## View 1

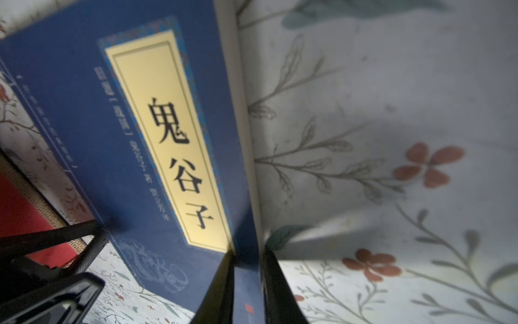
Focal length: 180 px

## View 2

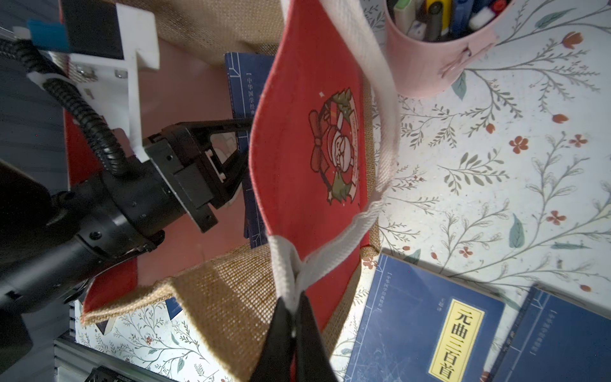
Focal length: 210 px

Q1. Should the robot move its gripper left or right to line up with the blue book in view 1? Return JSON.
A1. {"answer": "left"}

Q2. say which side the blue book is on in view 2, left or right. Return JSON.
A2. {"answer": "right"}

